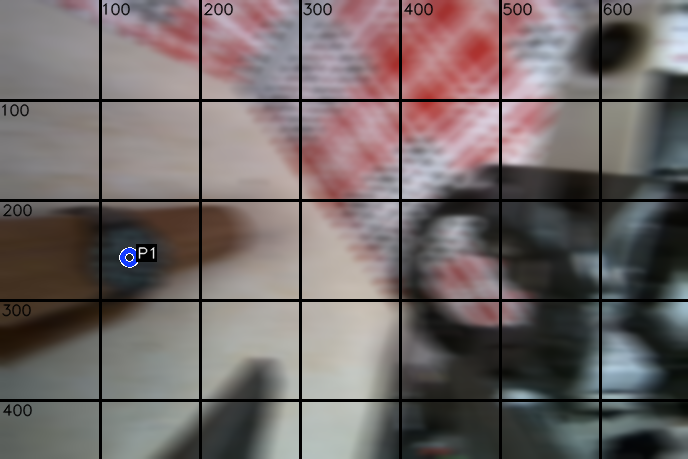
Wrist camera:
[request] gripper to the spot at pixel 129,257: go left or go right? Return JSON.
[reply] {"estimate": "left"}
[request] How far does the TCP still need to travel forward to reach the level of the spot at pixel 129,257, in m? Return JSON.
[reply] {"estimate_m": 0.078}
